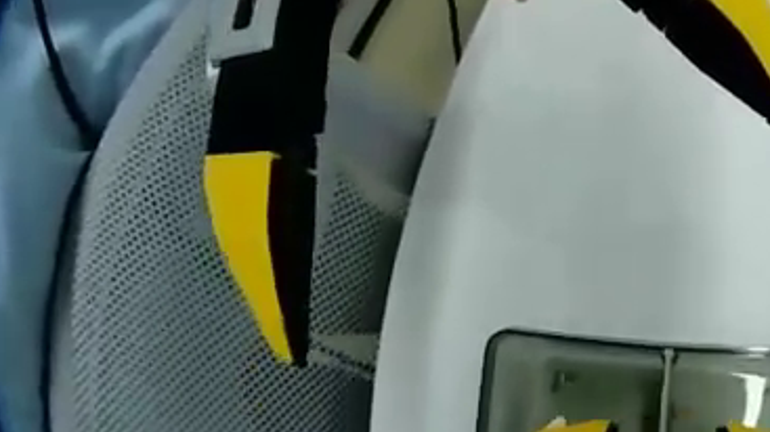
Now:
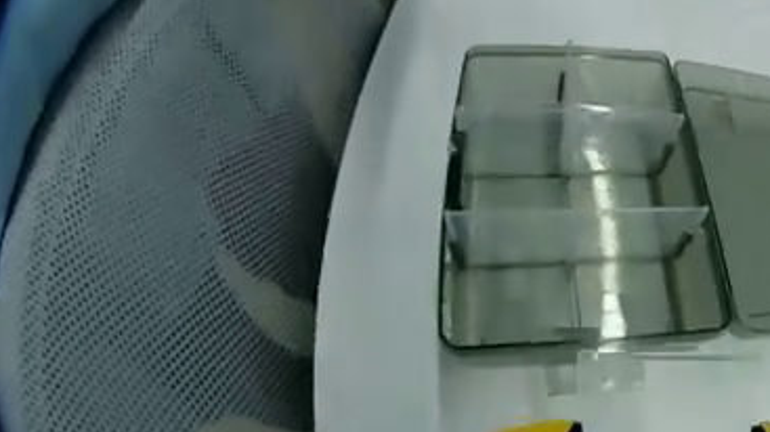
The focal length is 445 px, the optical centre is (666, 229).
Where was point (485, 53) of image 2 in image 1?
[522, 337]
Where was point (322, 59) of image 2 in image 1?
[337, 230]
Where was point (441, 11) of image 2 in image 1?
[504, 126]
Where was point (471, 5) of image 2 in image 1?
[547, 115]
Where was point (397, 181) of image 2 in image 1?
out of view
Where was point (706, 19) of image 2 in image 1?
out of view
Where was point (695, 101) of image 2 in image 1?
out of view
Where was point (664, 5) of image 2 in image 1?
out of view
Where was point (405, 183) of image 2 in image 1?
out of view
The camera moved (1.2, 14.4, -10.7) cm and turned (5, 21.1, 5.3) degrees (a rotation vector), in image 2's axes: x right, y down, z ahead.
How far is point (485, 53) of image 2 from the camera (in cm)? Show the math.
Match in image 1: (522, 337)
Lens distortion: too large to triangulate
Depth ≈ 21.0 cm
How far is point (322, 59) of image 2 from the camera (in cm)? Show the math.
Match in image 1: (337, 230)
Lens distortion: too large to triangulate
Depth ≈ 21.4 cm
